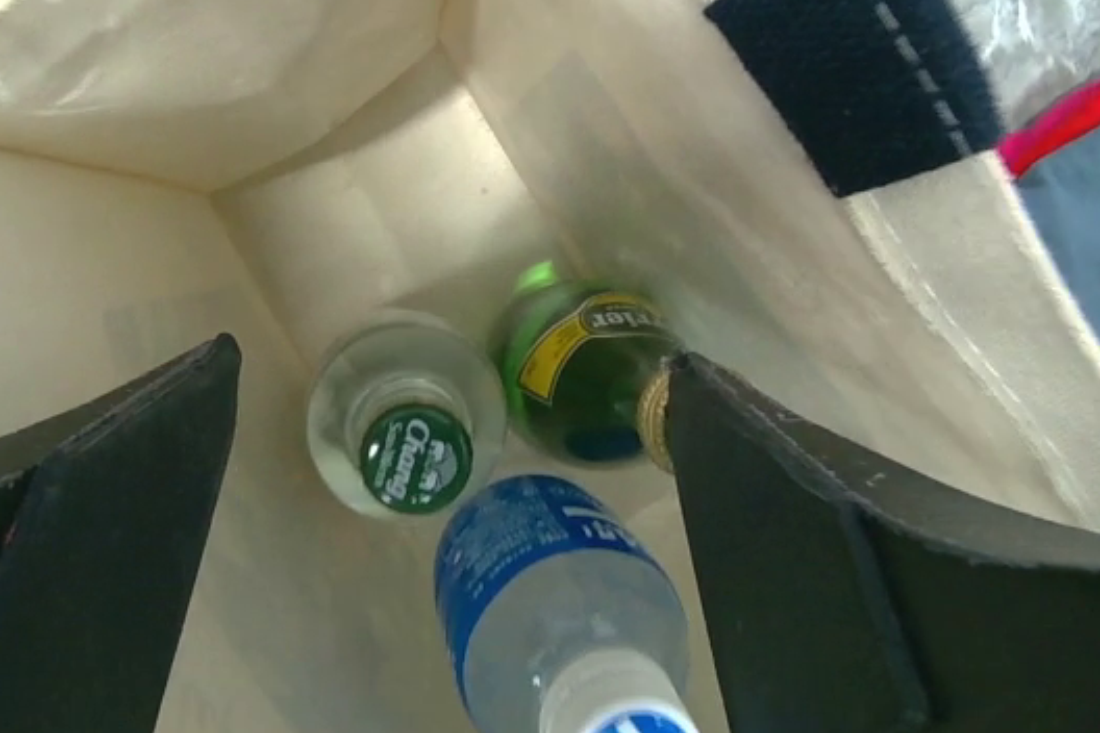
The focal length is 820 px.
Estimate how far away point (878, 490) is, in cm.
8.4
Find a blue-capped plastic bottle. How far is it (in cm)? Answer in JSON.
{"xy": [565, 627], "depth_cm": 18.6}
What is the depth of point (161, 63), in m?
0.171
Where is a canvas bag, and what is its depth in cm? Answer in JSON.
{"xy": [261, 53], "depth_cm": 19.0}
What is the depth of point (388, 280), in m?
0.358
